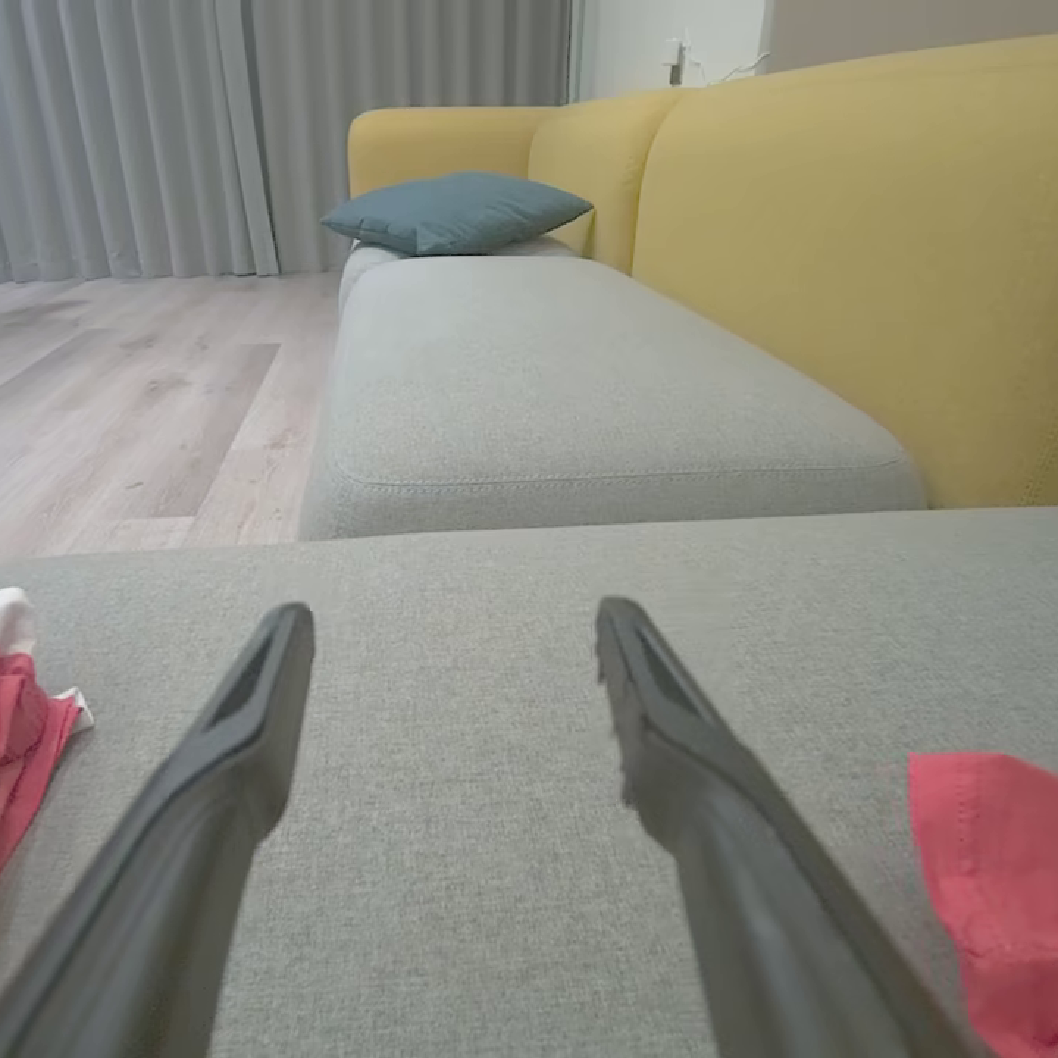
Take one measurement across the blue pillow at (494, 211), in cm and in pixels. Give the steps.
Physical size ≈ 65.6 cm
Opposite edges: (323, 219), (591, 208)
Size in the image = √((591 - 323)² + (219 - 208)²) = 268 px
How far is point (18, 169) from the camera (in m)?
3.230
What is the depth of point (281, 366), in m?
2.098
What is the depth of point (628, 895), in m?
0.217
